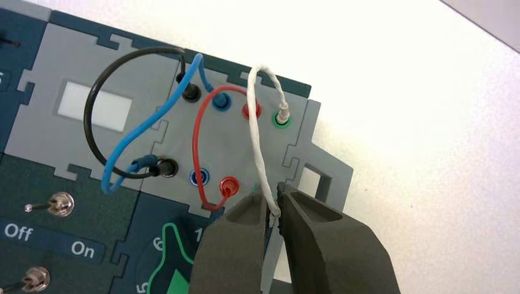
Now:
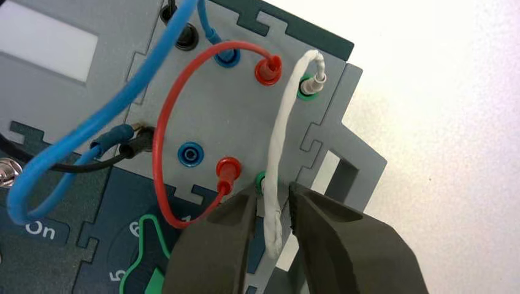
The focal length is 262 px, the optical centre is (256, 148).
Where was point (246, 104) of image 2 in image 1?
[238, 135]
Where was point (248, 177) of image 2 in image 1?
[245, 191]
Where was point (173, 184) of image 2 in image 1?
[186, 202]
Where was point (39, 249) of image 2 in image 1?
[81, 267]
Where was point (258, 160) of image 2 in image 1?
[252, 177]
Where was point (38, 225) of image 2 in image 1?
[81, 246]
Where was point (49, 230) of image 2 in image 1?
[90, 250]
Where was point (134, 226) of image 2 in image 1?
[157, 241]
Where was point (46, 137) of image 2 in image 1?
[93, 173]
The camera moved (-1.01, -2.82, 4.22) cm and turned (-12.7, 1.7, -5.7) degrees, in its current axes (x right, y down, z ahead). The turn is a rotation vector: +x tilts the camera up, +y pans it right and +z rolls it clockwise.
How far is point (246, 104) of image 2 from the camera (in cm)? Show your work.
In image 1: (238, 135)
Lens distortion: small
Corrected for the turn = (238, 135) rotated by (12.7, -1.7, 5.7) degrees = (234, 73)
Parallax in y = 73 − 104 = -31 px
Pixels from centre = 73 − 148 = -75 px
Depth = (focal length × move down − pixels from centre × move ahead) ÷ parallax = (262 × (-2.82) − (-75) × 4.22) ÷ (-31) = (-738.84 − (-316.5)) ÷ (-31) = -422.34 ÷ (-31) = 13.6 cm
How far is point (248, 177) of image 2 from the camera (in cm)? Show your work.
In image 1: (245, 191)
Lens distortion: small
Corrected for the turn = (245, 191) rotated by (12.7, -1.7, 5.7) degrees = (236, 131)
Parallax in y = 131 − 177 = -46 px
Pixels from centre = 131 − 148 = -17 px
Depth = (focal length × move down − pixels from centre × move ahead) ÷ parallax = (262 × (-2.82) − (-17) × 4.22) ÷ (-46) = (-738.84 − (-71.74)) ÷ (-46) = -667.1 ÷ (-46) = 14.5 cm
